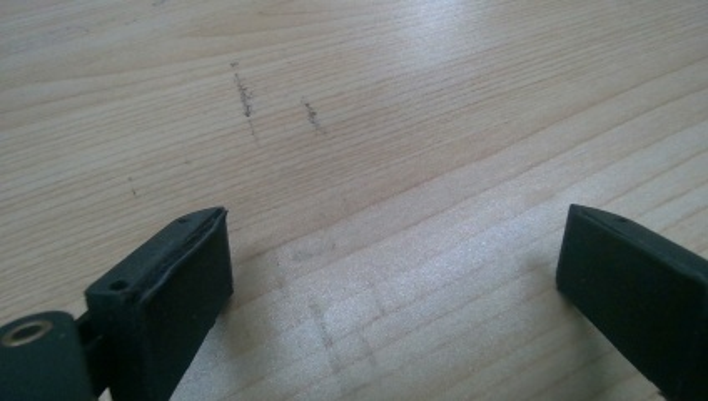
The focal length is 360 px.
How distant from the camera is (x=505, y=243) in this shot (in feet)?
0.340

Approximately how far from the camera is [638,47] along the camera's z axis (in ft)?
0.455

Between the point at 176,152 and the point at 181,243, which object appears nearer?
the point at 181,243

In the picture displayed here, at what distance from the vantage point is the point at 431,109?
12.7cm

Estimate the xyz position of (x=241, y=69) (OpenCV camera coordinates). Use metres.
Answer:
(-0.043, -0.050, 0.139)

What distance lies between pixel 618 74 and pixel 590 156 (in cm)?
4.2

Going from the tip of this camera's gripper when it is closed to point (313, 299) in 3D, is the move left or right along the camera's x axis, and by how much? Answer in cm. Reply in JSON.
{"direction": "left", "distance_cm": 2.1}

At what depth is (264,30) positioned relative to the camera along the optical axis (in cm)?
14.8

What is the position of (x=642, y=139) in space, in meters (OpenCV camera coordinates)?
(0.096, -0.020, 0.119)

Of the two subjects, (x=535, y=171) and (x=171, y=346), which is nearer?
(x=171, y=346)

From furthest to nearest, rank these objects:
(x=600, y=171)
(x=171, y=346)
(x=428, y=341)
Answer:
(x=600, y=171), (x=428, y=341), (x=171, y=346)

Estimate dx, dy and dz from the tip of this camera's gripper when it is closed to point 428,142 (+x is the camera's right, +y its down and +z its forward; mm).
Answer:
(14, -26, 8)

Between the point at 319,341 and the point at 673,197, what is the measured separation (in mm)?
114

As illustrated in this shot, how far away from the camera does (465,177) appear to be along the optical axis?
11.4 cm

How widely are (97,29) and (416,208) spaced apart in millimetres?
155

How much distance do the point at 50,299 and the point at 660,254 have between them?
145mm

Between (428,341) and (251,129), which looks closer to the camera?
(428,341)

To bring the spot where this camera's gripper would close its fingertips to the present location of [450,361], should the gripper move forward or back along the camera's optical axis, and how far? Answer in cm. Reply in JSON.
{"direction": "back", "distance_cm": 2.3}

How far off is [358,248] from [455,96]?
0.067 meters

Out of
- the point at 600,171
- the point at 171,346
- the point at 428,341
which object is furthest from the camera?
the point at 600,171

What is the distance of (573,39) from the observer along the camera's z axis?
0.464 feet

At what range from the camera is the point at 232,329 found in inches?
3.74

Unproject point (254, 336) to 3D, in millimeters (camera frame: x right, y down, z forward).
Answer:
(-26, 36, 94)

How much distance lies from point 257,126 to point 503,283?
93mm

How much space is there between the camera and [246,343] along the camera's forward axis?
93 mm

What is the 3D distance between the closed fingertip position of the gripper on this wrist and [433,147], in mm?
29

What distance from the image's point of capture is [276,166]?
0.387 ft
